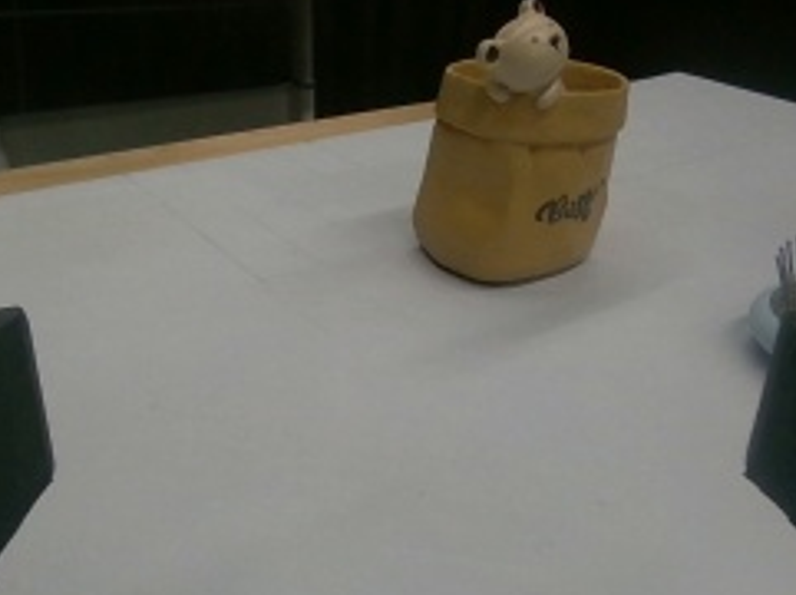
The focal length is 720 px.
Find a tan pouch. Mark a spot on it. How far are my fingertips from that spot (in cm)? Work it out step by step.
Where the fingertips would meet: pixel (396, 349), depth ≈ 10.8 cm
Tan pouch: pixel (513, 173), depth ≈ 27.7 cm
Ahead = object depth − fingertip depth = 27.7 − 10.8 = 16.9 cm
Right of the fingertips ≈ 5.3 cm
Down from the fingertips ≈ -7.6 cm
Straight-line distance = √(ahead² + right² + down²) = √(16.9² + 5.3² + (-7.6)²) = 19.3 cm
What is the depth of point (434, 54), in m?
2.423
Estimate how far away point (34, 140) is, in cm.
156.9
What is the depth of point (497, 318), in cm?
28.2
